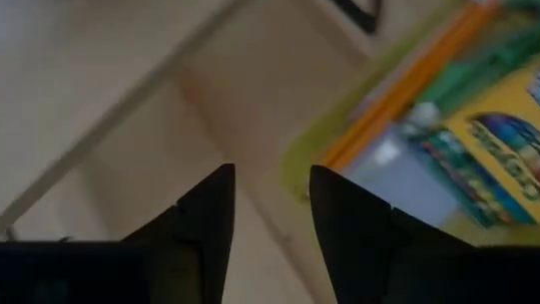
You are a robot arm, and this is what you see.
Are my fingertips within 90 mm of the green-handled scissors at x=502, y=48? Write 1 for yes and 0 for no. Answer: 0
To grab the thin orange pencils at x=422, y=78, do I steer left or right? Answer: right
Going 90 mm along the direction the fingers point: short of the thin orange pencils at x=422, y=78 still? Write 1 for yes and 0 for no. Answer: 1
Looking through the gripper camera, what's the vertical distance between the gripper's aim line and the thin orange pencils at x=422, y=78 (millimeters)? Answer: up by 10 mm
